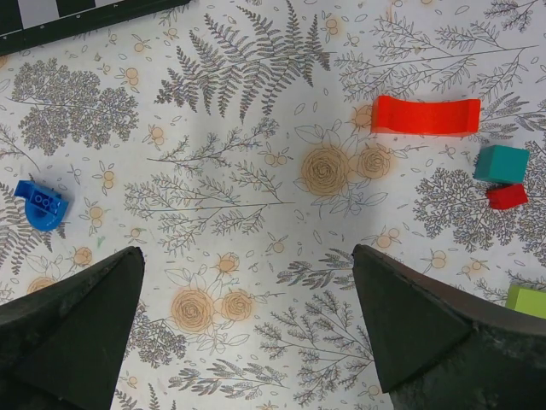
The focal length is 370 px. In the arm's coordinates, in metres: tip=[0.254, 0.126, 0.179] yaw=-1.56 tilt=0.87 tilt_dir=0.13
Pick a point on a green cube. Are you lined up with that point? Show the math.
Green cube: at (502, 160)
Going straight down, the gripper lands at: (278, 227)
Offset right in the image ≈ 0.172 m
Offset up in the image ≈ 0.051 m
Image right, in the arm's axes = (cos(yaw), sin(yaw)) = (cos(-1.56), sin(-1.56)) = (0.011, -1.000)
Image up, in the arm's axes = (-sin(yaw), cos(yaw)) = (1.000, 0.011)
Move = offset right × image right + offset up × image up = 0.172 × (0.011, -1.000) + 0.051 × (1.000, 0.011) = (0.053, -0.171) m
Target = tip + move = (0.254, 0.126) + (0.053, -0.171) = (0.307, -0.045) m
Length of the move = √(0.053² + (-0.171)²) = 0.179 m
Lined up (within 0.02 m)? 0.179 ≥ 0.02, so no
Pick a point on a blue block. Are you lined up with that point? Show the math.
Blue block: at (45, 205)
Going straight down, the gripper lands at: (278, 227)
Offset right in the image ≈ -0.208 m
Offset up in the image ≈ 0.020 m
Image right, in the arm's axes = (cos(yaw), sin(yaw)) = (cos(-1.56), sin(-1.56)) = (0.011, -1.000)
Image up, in the arm's axes = (-sin(yaw), cos(yaw)) = (1.000, 0.011)
Move = offset right × image right + offset up × image up = -0.208 × (0.011, -1.000) + 0.020 × (1.000, 0.011) = (0.018, 0.208) m
Target = tip + move = (0.254, 0.126) + (0.018, 0.208) = (0.272, 0.334) m
Length of the move = √(0.018² + 0.208²) = 0.209 m
Lined up (within 0.02 m)? 0.209 ≥ 0.02, so no
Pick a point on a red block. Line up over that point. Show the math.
Red block: at (508, 196)
Going straight down, the gripper lands at: (278, 227)
Offset right in the image ≈ 0.181 m
Offset up in the image ≈ 0.024 m
Image right, in the arm's axes = (cos(yaw), sin(yaw)) = (cos(-1.56), sin(-1.56)) = (0.011, -1.000)
Image up, in the arm's axes = (-sin(yaw), cos(yaw)) = (1.000, 0.011)
Move = offset right × image right + offset up × image up = 0.181 × (0.011, -1.000) + 0.024 × (1.000, 0.011) = (0.026, -0.181) m
Target = tip + move = (0.254, 0.126) + (0.026, -0.181) = (0.280, -0.055) m
Length of the move = √(0.026² + (-0.181)²) = 0.183 m
Lined up before the move (within 0.02 m)? 0.183 ≥ 0.02, so no
